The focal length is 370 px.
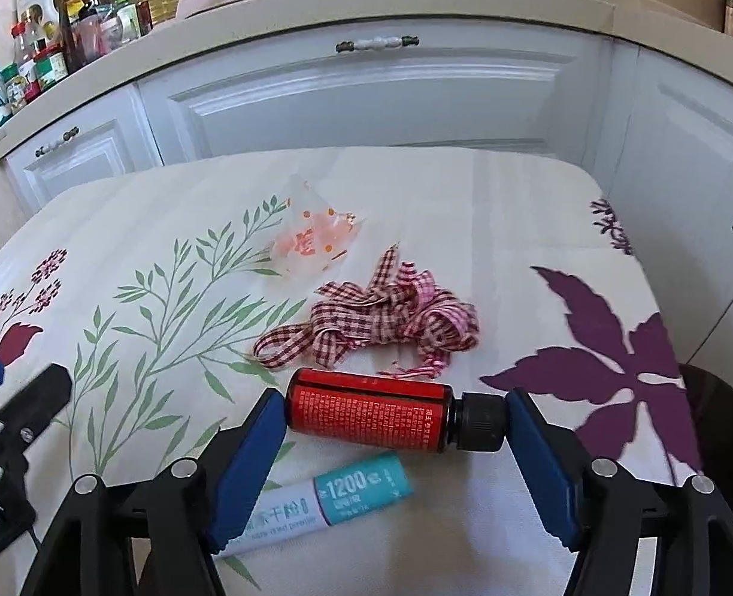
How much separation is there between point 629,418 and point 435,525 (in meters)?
0.093

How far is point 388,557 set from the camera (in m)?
0.104

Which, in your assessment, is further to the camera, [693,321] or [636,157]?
[636,157]

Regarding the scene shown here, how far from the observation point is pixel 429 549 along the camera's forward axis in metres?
0.104

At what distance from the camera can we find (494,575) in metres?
0.093

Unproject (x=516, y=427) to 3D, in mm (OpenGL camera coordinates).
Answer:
(45, -40, -101)

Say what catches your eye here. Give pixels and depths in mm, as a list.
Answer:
- black cap (482, 422): 106 mm
- crumpled red-checked ribbon (388, 315): 158 mm
- counter (394, 3): 399 mm
- flowered tablecloth (514, 225): 224 mm

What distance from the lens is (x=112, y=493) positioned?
0.066 meters

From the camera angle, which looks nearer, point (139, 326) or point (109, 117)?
point (139, 326)

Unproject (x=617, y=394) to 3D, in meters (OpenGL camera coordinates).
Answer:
(0.110, -0.043, -0.131)

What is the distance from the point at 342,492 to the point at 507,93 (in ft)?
2.042

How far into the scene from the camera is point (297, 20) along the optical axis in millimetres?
409

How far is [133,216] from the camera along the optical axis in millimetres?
311

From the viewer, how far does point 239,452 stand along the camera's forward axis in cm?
8.4

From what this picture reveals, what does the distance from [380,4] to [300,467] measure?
0.548 m

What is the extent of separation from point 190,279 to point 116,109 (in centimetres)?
49.5

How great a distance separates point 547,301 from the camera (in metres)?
0.175

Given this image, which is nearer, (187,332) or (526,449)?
(526,449)
